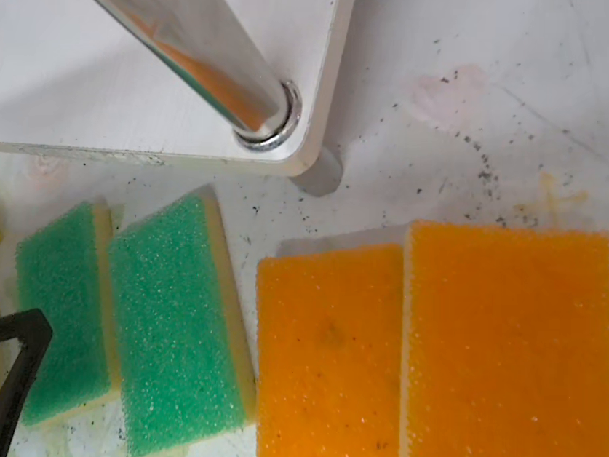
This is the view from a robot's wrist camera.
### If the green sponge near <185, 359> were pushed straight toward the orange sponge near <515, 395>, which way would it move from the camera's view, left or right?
right

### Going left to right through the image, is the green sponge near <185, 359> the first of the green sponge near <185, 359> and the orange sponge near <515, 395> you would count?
yes

